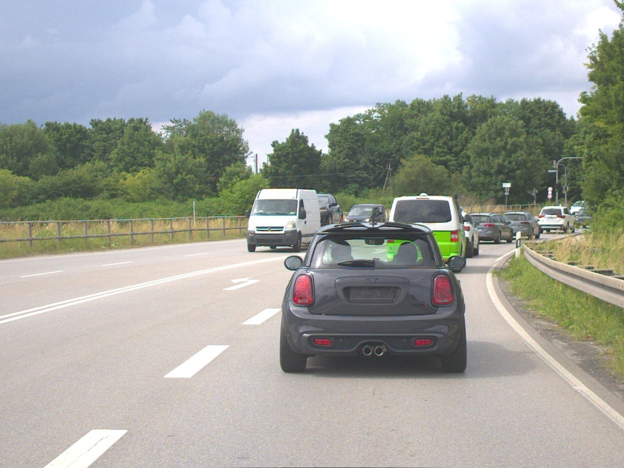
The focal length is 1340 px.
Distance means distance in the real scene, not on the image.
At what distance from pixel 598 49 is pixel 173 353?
35864 mm

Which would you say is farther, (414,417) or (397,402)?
(397,402)

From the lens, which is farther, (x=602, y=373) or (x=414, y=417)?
(x=602, y=373)

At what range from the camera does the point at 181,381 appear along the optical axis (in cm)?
1210

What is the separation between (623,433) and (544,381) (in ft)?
9.62

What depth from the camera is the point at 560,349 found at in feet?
48.3

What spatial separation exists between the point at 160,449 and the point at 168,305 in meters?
13.3

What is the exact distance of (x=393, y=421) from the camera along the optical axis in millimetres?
9709

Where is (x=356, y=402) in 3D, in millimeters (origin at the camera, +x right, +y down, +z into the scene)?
(355, 1346, 10730)

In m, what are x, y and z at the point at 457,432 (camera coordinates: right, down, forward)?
(1.00, 1.36, 9.19)

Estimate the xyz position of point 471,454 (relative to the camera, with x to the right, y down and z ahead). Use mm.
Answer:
(1012, 1388, 8477)

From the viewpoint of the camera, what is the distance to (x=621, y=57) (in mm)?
47032

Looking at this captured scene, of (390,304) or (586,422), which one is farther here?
(390,304)

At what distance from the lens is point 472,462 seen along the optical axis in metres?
8.18

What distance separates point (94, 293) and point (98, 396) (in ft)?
47.1

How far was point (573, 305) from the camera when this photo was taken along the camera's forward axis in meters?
18.9

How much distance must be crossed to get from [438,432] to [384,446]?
1.94 feet

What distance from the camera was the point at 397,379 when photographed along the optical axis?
12200 millimetres

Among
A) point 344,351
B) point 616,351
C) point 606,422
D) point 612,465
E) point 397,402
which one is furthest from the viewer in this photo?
point 616,351

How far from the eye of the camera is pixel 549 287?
23154 mm

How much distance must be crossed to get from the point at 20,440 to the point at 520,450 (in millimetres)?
3302

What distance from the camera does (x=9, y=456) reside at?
325 inches

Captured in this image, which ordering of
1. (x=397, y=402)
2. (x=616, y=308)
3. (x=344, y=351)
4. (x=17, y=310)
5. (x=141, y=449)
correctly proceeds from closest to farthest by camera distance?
(x=141, y=449) → (x=397, y=402) → (x=344, y=351) → (x=616, y=308) → (x=17, y=310)
